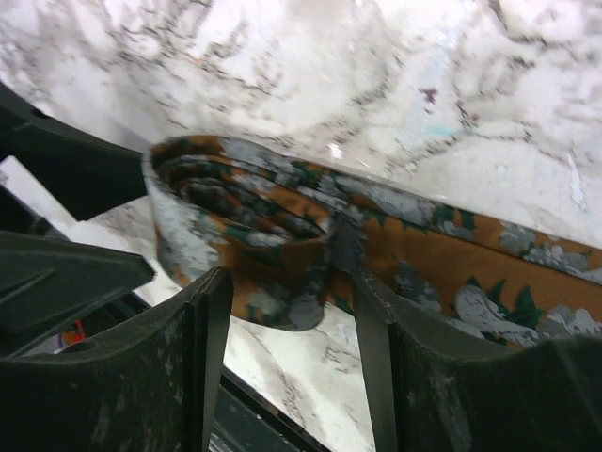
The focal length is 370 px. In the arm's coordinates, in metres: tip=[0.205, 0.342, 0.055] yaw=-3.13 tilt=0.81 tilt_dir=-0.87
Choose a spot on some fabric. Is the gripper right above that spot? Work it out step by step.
Fabric: pixel (293, 225)
Going straight down, the gripper lands at: (289, 276)
Error right in the image: about -0.013 m
Error up in the image: about 0.014 m
Image right, in the arm's axes = (cos(yaw), sin(yaw)) = (cos(-3.13), sin(-3.13)) = (-1.000, -0.012)
Image up, in the arm's axes = (-sin(yaw), cos(yaw)) = (0.012, -1.000)
Move = error right * image right + error up * image up = -0.013 * (-1.000, -0.012) + 0.014 * (0.012, -1.000) = (0.013, -0.014) m
Goal = tip + move = (0.205, 0.342) + (0.013, -0.014) = (0.218, 0.328) m
Length of the move = sqrt(0.013^2 + (-0.014)^2) = 0.019 m
Lined up (within 0.02 m)? 0.019 < 0.02, so yes
